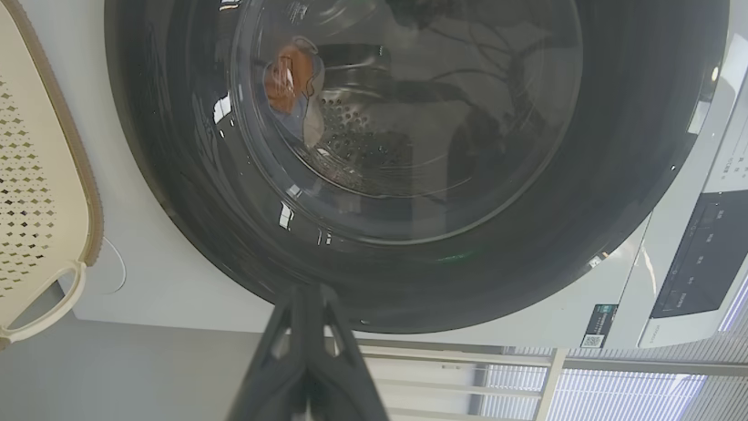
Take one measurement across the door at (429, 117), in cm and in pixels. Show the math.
Physical size ≈ 42.0 cm
Endpoints: (119, 117), (691, 117)
Size in the image = 691 − 119 = 572 px
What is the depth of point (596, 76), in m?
0.313
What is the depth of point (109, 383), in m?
0.677
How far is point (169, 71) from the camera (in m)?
0.344
